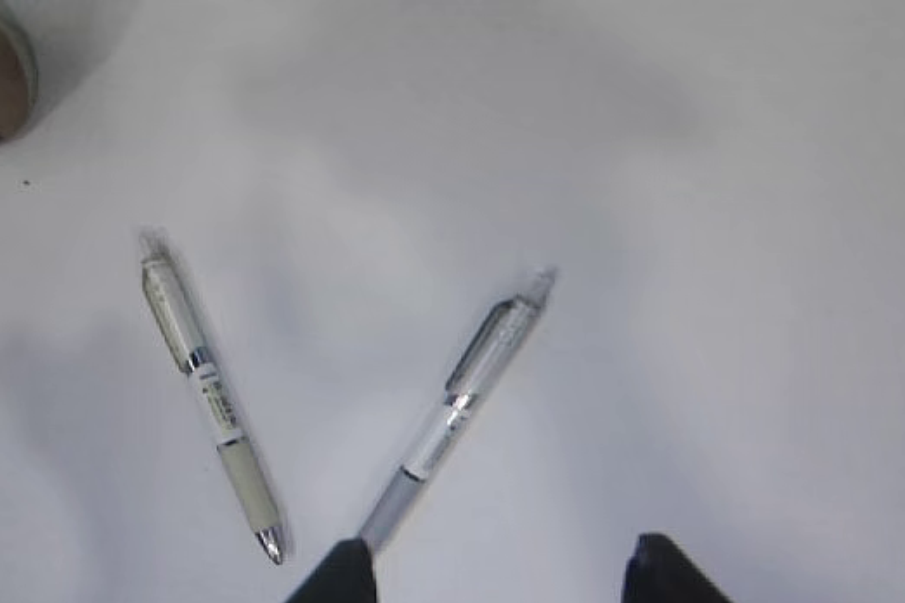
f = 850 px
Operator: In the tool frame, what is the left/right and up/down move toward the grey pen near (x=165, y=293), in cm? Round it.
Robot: 13 cm to the left and 4 cm down
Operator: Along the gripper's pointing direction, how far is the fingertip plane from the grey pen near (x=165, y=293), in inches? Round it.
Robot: 9 in
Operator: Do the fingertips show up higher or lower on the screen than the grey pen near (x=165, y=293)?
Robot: lower
